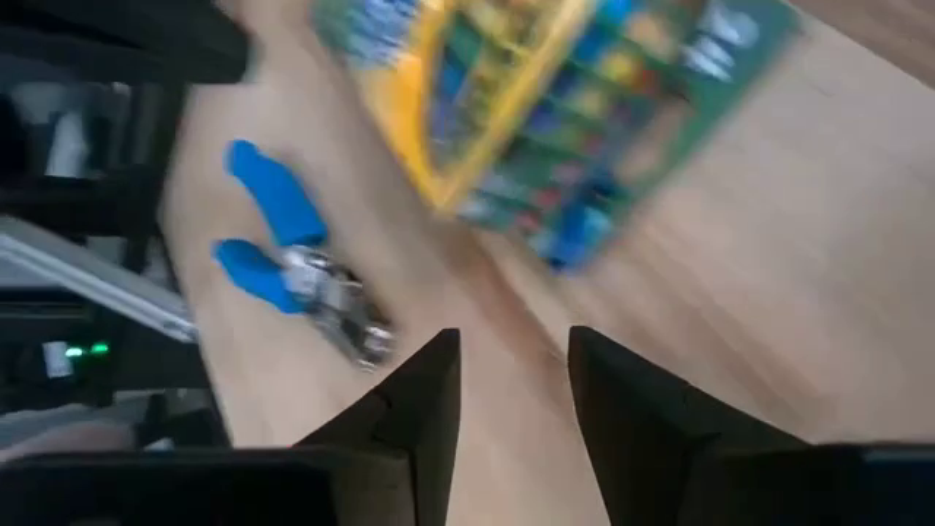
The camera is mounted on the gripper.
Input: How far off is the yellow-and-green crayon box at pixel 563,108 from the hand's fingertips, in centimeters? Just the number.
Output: 5.3
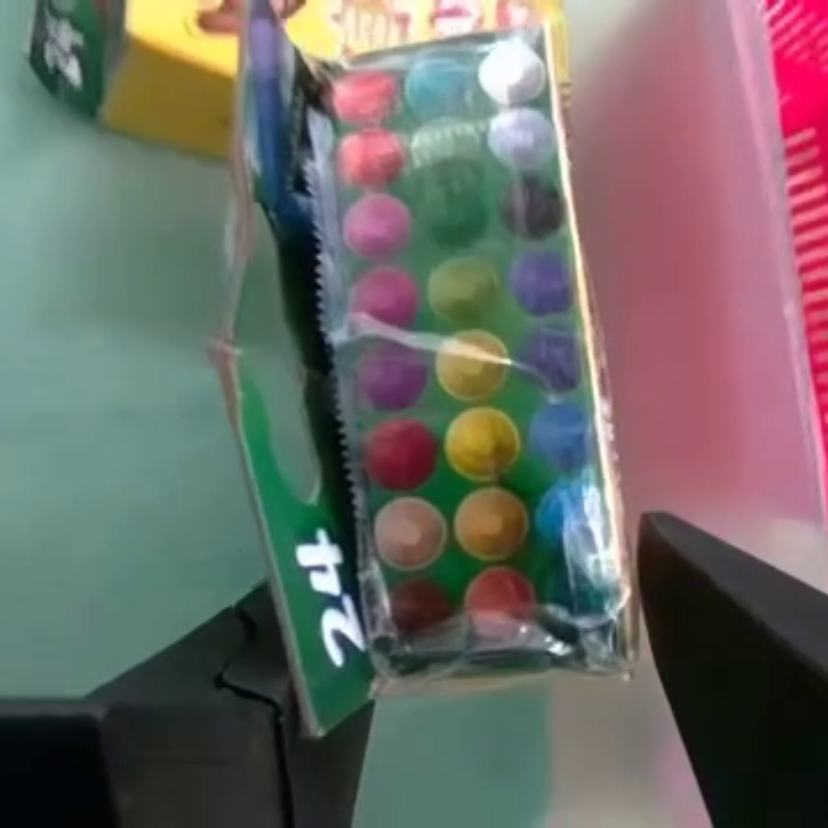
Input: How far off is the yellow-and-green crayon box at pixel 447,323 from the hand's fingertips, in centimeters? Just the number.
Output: 4.5
